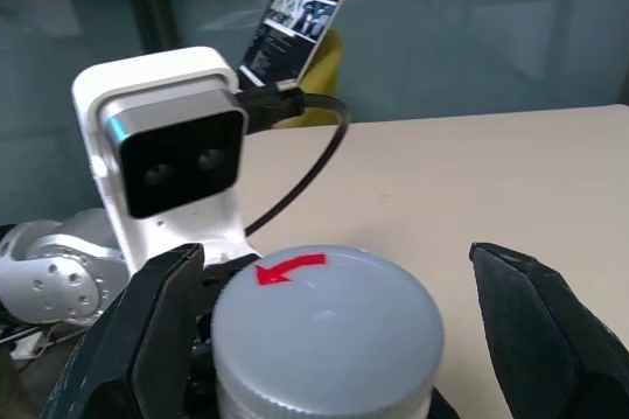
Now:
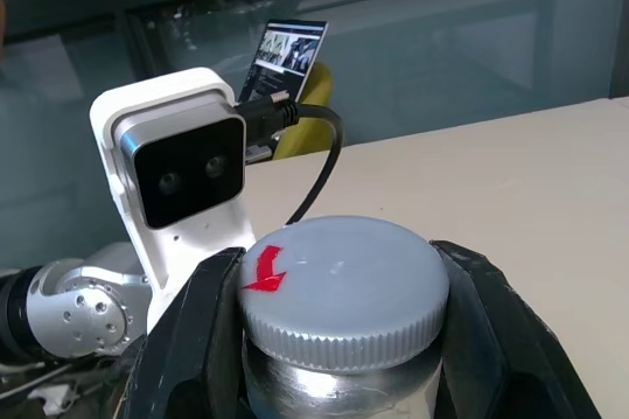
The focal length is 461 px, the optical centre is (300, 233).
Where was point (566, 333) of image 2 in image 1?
hidden
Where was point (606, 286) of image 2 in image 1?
[601, 303]
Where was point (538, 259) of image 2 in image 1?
hidden
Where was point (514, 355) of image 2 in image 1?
on the gripper
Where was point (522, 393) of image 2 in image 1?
on the gripper
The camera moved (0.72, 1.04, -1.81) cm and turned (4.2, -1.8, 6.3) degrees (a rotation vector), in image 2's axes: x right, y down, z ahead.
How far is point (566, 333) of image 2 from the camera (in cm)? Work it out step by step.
Same point in image 1: hidden, so can't triangulate
Depth by eye ≈ 30.6 cm
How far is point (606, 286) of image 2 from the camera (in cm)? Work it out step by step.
Same point in image 1: (601, 303)
Lens distortion: small
Without the rotation = (601, 303) rotated by (-4.2, 1.8, -6.3) degrees = (634, 304)
Shift in x = 634 − 606 = 28 px
Pixels from centre = 634 − 300 = 334 px
Depth = (focal length × move right − pixels from centre × move ahead) / shift = (461 × 0.72 − 334 × (-1.81)) / 28 = (331.92 − (-604.54)) / 28 = 936.46 / 28 = 33.4 cm
